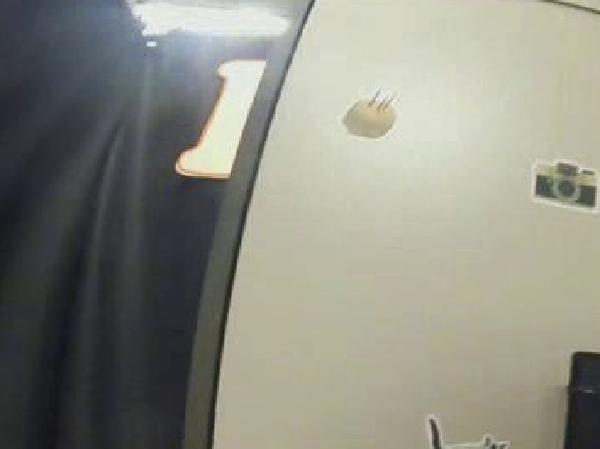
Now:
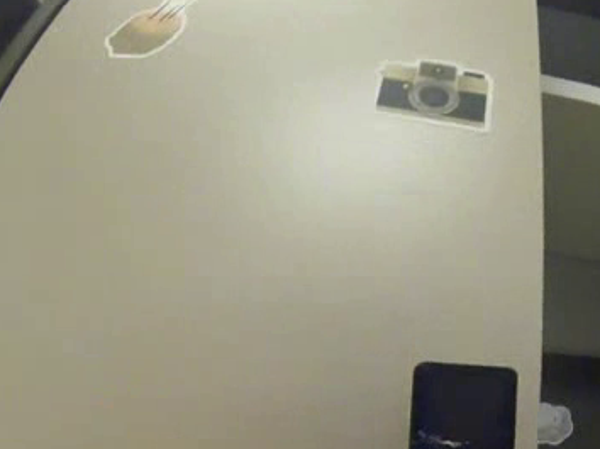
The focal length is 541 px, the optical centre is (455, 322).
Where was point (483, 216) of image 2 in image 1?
[594, 265]
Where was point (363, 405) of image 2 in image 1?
[531, 372]
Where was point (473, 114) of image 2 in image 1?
[589, 201]
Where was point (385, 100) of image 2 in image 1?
[538, 191]
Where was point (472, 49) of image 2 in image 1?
[585, 148]
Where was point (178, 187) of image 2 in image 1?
[417, 241]
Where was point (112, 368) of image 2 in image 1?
[384, 352]
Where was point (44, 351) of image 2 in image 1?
[333, 342]
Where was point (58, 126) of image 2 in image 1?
[314, 188]
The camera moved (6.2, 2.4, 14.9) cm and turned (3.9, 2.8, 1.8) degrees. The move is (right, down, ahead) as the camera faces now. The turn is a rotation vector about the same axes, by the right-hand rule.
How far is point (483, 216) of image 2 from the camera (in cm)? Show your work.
Same point in image 1: (594, 265)
Lens distortion: too large to triangulate
Estimated depth ≈ 19.9 cm
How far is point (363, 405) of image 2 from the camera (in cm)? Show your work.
Same point in image 1: (531, 372)
Lens distortion: too large to triangulate
Estimated depth ≈ 17.5 cm
